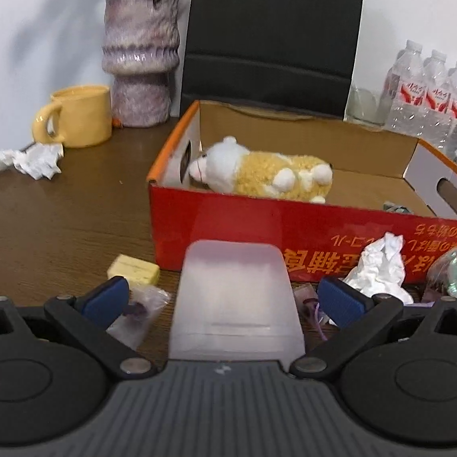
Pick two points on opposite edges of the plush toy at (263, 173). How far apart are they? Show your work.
Physical size ≈ 13.4 cm
Endpoints: (198, 158), (329, 189)
Apparent size = √((329 − 198)² + (189 − 158)²) = 135 px
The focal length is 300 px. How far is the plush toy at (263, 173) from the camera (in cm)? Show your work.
Distance from the camera = focal length × physical size ÷ apparent size = 300 × 13.4 ÷ 135 = 29.8 cm
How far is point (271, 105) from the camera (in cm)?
44.0
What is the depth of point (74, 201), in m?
0.284
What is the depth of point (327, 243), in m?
0.191
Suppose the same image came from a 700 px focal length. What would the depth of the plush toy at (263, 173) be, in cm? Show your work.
Distance from the camera = focal length × physical size ÷ apparent size = 700 × 13.4 ÷ 135 = 69.5 cm
